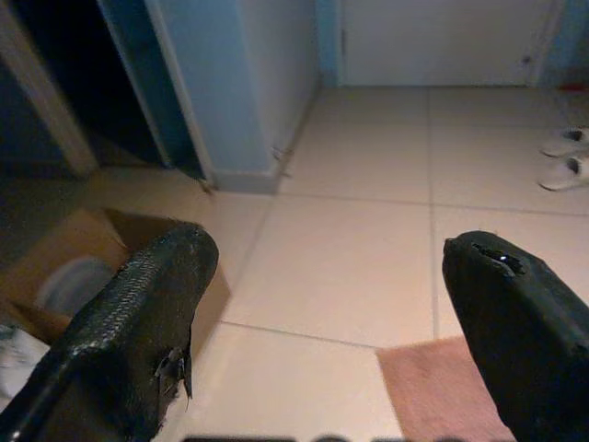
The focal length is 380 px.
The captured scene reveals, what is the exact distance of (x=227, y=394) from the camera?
83.6 cm

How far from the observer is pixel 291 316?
960 mm

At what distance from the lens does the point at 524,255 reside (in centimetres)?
7.6

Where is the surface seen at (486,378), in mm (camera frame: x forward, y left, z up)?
(84, -43, -36)

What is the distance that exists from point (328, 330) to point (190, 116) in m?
0.77

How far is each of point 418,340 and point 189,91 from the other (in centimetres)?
93.2

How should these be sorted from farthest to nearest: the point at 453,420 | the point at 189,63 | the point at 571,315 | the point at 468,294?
1. the point at 189,63
2. the point at 453,420
3. the point at 468,294
4. the point at 571,315

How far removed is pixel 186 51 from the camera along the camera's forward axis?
3.364 feet

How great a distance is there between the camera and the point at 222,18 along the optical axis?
0.95 meters

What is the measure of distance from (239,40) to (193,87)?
0.694 feet

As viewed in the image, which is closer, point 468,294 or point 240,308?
point 468,294

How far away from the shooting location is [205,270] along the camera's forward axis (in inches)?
3.87

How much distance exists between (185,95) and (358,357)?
879 mm

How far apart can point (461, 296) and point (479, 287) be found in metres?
0.01

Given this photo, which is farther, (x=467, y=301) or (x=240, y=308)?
(x=240, y=308)

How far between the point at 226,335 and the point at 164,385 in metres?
0.92

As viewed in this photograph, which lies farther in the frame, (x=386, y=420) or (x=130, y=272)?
(x=386, y=420)

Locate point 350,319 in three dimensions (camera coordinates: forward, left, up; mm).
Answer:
(939, -131, -248)

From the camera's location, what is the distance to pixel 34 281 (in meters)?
0.86

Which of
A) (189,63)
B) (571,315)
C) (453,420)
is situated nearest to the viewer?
(571,315)

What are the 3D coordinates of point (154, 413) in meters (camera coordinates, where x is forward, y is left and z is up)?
(0.070, 0.027, -0.036)

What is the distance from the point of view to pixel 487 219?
3.638ft

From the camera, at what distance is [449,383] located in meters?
0.81
